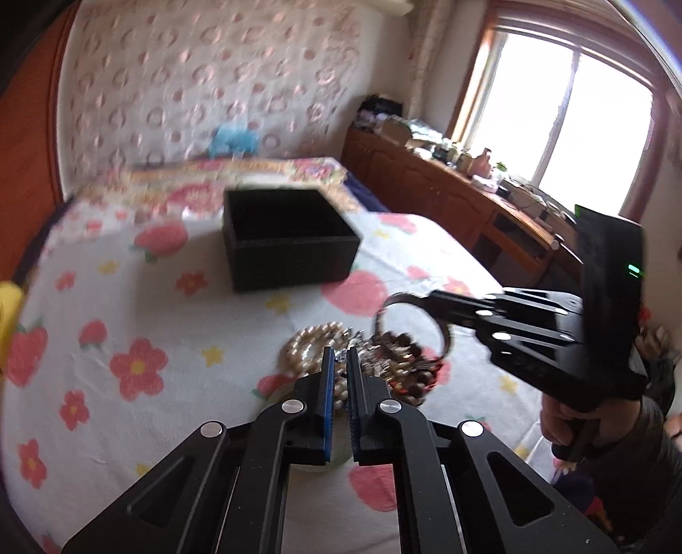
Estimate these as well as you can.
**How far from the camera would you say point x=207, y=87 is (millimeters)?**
1261 mm from the camera.

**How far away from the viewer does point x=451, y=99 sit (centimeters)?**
Somewhere near 150.6 cm.

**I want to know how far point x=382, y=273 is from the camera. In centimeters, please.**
Depth: 32.2 cm.

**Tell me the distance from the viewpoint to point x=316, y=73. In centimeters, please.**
151.0 cm.

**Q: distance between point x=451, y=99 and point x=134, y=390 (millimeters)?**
approx 2306 mm

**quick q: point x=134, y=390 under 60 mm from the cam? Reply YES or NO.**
NO.

